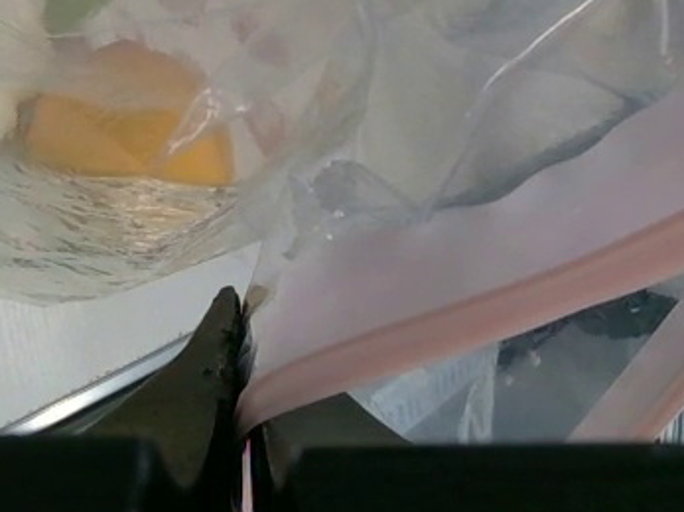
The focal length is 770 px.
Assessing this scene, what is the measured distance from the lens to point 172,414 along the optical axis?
8.6 cm

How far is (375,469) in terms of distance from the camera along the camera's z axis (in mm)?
35

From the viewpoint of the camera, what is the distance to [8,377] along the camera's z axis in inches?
13.14

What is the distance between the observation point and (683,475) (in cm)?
3.6

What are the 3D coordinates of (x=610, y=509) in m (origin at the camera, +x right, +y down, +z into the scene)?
(0.011, 0.010, 0.034)

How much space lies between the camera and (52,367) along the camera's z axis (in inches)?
13.79

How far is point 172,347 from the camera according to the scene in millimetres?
405

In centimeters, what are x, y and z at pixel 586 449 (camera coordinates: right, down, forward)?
(1.1, 0.9, 3.6)

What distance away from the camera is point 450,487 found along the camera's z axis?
0.113ft

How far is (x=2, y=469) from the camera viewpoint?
3.3cm

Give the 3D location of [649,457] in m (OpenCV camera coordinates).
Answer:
(0.013, 0.009, 0.036)

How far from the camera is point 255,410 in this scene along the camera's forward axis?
0.090 meters
